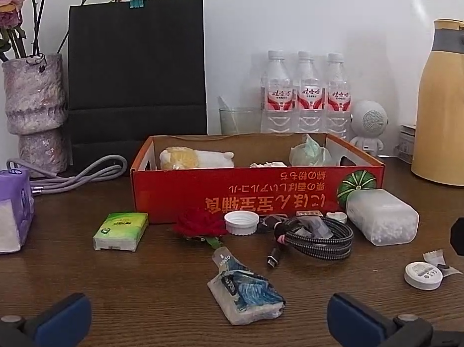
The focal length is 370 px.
**Question:** Edge to edge, how wide is the green tissue pack? Report lengths in millimeters. Roughly is fine. Spell it out.
**Answer:** fifty-two millimetres

